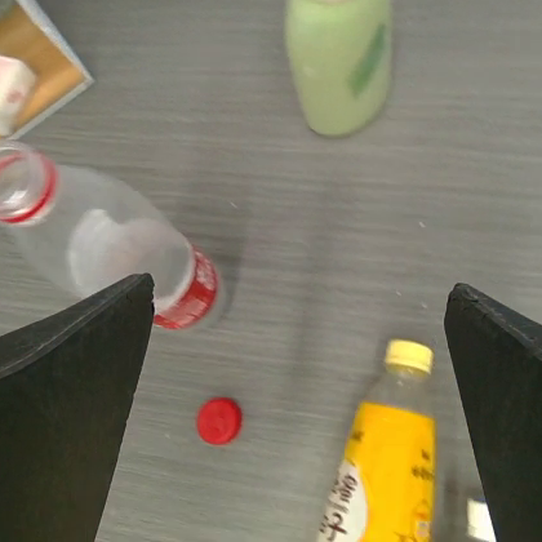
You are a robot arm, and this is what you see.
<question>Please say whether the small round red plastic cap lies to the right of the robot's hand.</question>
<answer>Nope</answer>
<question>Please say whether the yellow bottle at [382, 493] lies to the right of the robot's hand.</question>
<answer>Yep</answer>
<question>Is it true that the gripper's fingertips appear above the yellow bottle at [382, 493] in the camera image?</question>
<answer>Yep</answer>
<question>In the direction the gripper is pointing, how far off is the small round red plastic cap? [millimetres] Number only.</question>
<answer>46</answer>
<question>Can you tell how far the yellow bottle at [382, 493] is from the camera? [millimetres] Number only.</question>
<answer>283</answer>
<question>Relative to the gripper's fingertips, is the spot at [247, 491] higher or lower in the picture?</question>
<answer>Lower</answer>
